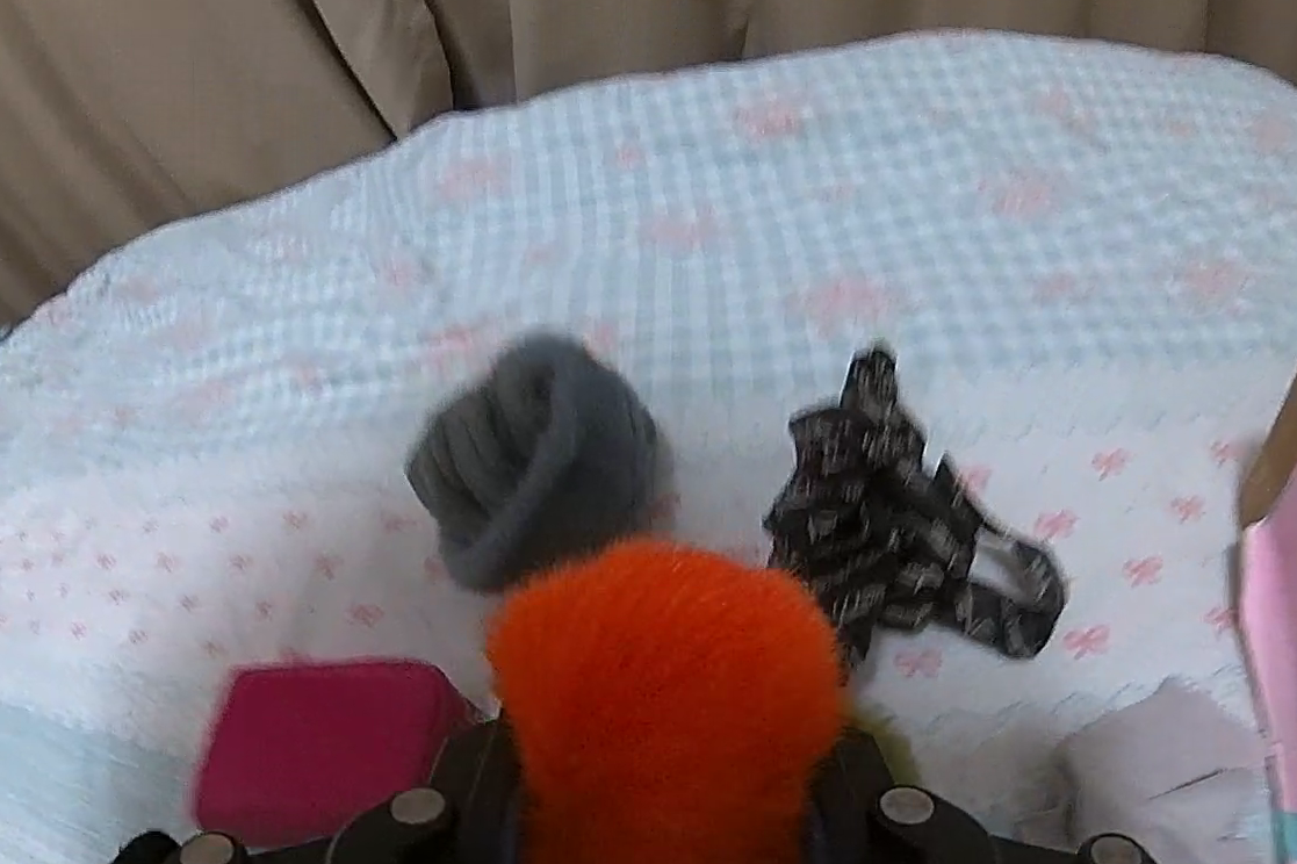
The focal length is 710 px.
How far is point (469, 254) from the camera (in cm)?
39.7
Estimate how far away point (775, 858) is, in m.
0.08
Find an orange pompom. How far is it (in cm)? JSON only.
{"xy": [665, 741], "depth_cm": 8.3}
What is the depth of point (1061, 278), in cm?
29.3
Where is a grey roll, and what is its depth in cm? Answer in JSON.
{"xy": [538, 474], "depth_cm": 21.8}
